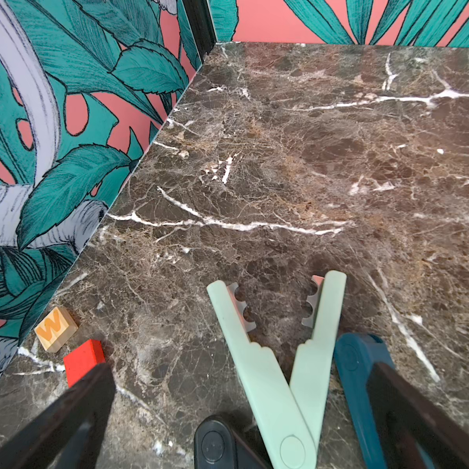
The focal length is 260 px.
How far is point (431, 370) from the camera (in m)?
0.198
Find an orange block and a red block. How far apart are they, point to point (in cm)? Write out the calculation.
Orange block: pixel (56, 328), depth ≈ 26.3 cm
Red block: pixel (87, 355), depth ≈ 24.2 cm
Gap in the image plane ≈ 4.6 cm
Depth gap = 26.3 - 24.2 = 2.1 cm
Straight-line distance = sqrt(gap in the image plane^2 + depth gap^2) = sqrt(4.6^2 + 2.1^2) = 5.1 cm
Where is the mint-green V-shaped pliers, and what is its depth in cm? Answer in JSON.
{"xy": [288, 407], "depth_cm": 18.3}
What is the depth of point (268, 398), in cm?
18.7
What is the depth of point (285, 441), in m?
0.174
